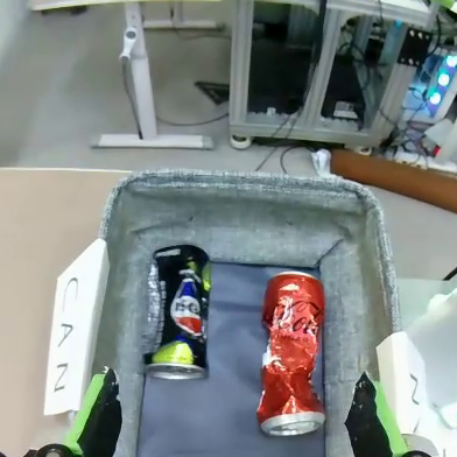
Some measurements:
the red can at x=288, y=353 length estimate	5.4in
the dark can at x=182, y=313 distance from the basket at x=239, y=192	4.4in
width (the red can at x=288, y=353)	1.7in
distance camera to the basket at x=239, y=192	14.0in
